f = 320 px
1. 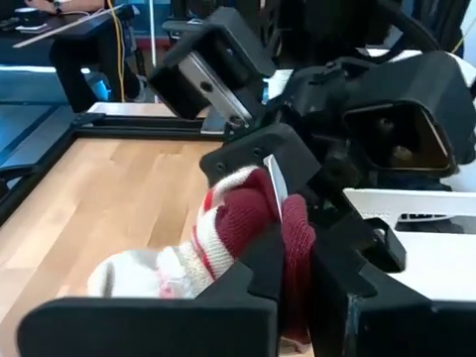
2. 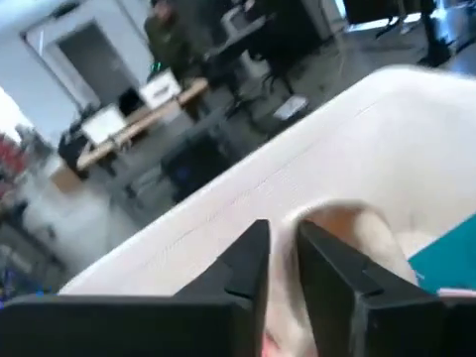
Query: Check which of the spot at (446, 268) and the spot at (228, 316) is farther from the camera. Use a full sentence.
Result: When the spot at (446, 268) and the spot at (228, 316) are compared by camera distance, the farther is the spot at (446, 268).
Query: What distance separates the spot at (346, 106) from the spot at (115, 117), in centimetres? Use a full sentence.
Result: The direct distance between the spot at (346, 106) and the spot at (115, 117) works out to 246.7 centimeters.
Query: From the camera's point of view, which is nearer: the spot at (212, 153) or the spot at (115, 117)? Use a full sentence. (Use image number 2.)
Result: Measured from the camera, the closer of the spot at (212, 153) and the spot at (115, 117) is the spot at (115, 117).
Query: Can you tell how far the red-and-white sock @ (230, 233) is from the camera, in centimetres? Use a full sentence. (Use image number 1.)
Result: The red-and-white sock @ (230, 233) sits 11.2 centimeters from the camera.
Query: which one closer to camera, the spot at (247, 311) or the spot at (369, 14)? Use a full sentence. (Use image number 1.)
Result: Weighing the spot at (247, 311) against the spot at (369, 14) for camera distance, the nearer is the spot at (247, 311).
